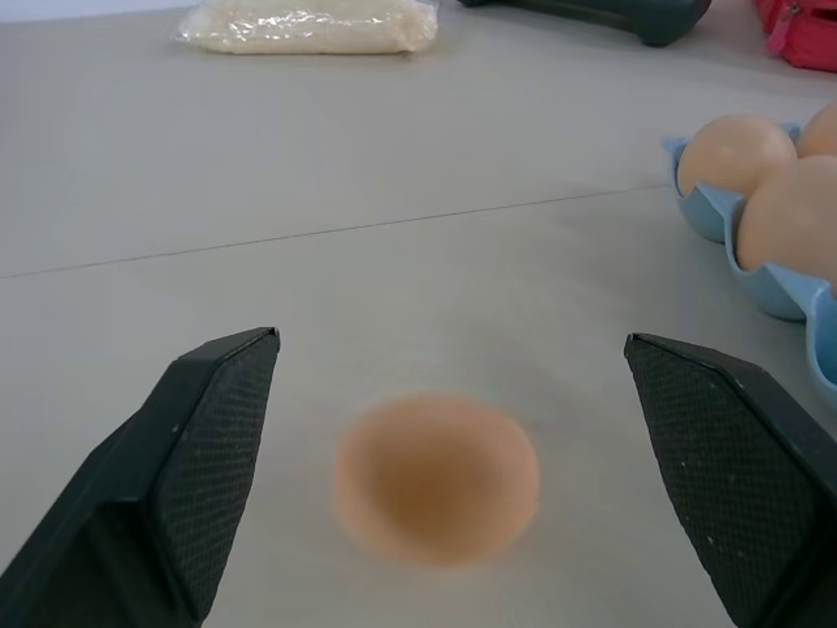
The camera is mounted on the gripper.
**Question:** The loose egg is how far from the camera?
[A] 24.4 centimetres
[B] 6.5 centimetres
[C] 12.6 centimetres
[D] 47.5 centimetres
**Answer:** C

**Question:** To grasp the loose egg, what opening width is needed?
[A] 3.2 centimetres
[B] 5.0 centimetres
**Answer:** B

